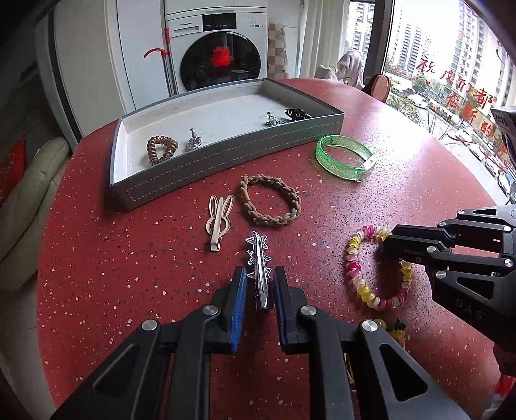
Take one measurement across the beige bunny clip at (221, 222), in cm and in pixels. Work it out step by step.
Actual size: about 2.0 cm
Edge pixels: (206, 221), (230, 224)
Size in the image = sqrt((230 - 206)^2 + (224 - 221)^2) = 24 px
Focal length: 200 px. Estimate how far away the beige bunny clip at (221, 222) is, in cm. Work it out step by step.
Distance = focal length * actual size / size in the image = 200 * 2.0 / 24 = 16.7 cm
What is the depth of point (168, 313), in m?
0.114
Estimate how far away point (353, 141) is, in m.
0.219
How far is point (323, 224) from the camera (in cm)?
15.9
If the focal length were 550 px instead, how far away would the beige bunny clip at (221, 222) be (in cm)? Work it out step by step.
Distance = focal length * actual size / size in the image = 550 * 2.0 / 24 = 45.8 cm
